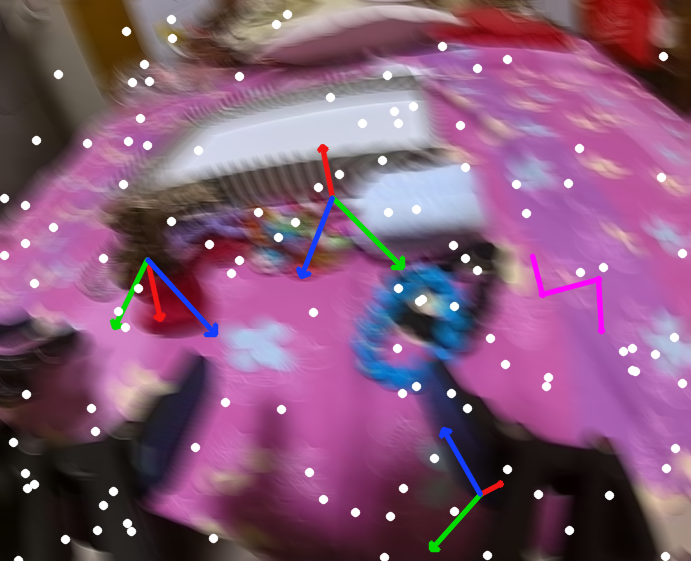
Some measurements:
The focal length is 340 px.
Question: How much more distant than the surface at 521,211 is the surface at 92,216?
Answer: About 5.9 in.

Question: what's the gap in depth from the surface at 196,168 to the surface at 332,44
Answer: 6.8 in more distance.

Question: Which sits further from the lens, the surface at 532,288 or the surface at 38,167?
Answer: The surface at 38,167 is further.

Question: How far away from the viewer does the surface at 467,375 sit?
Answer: Somewhere near 5.9 in.

